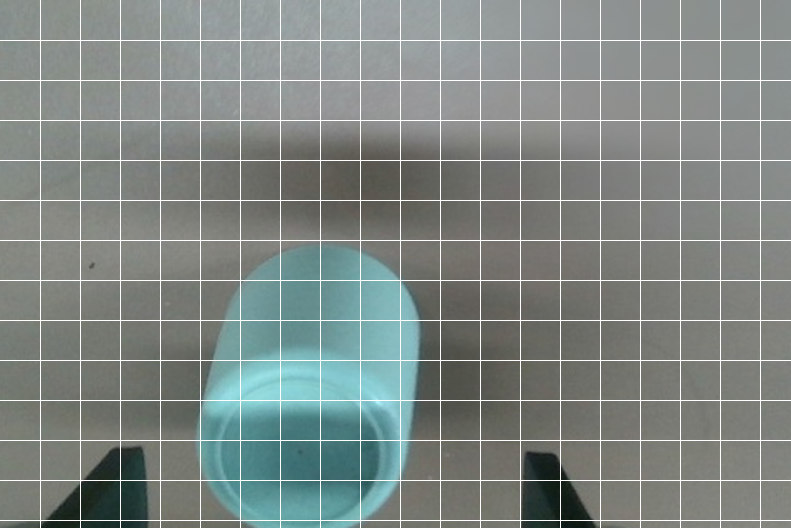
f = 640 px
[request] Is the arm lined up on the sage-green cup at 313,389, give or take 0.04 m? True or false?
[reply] true
